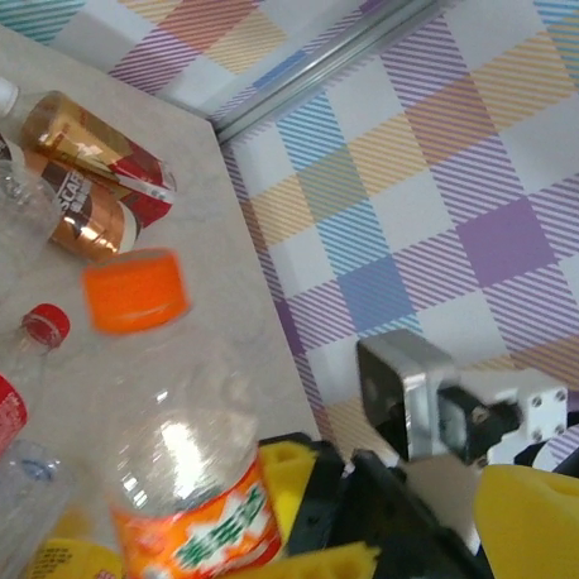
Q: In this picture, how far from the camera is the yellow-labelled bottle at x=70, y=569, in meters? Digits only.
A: 0.281
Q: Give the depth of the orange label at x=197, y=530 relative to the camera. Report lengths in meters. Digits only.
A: 0.152
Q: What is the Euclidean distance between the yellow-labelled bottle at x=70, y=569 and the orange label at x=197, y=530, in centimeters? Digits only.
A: 17.2
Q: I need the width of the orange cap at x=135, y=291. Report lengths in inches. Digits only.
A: 1.2
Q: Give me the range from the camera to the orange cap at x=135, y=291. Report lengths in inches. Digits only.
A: 5.7
